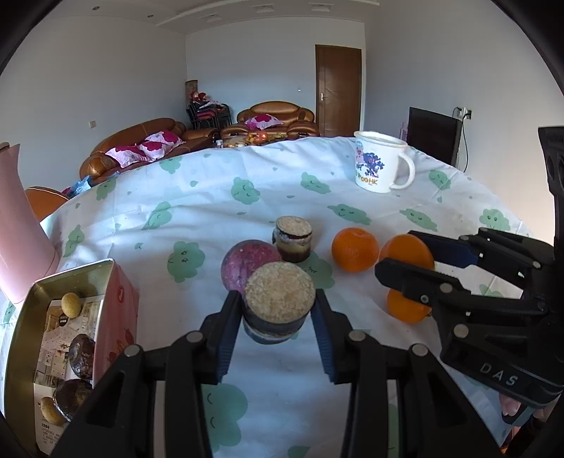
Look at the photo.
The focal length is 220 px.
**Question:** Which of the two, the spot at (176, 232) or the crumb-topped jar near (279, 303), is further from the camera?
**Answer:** the spot at (176, 232)

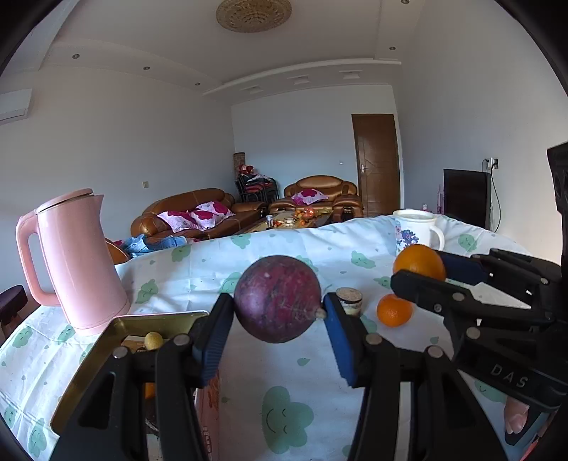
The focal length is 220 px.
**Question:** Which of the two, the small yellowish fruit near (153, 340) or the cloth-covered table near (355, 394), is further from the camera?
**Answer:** the small yellowish fruit

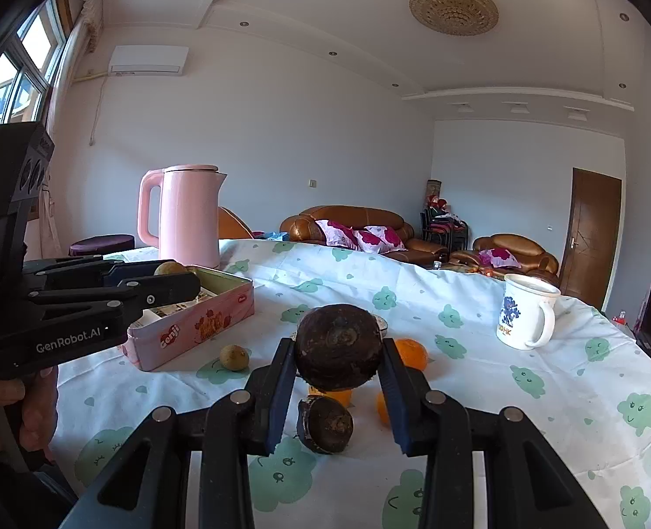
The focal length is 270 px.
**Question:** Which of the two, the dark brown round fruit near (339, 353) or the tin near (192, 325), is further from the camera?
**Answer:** the tin

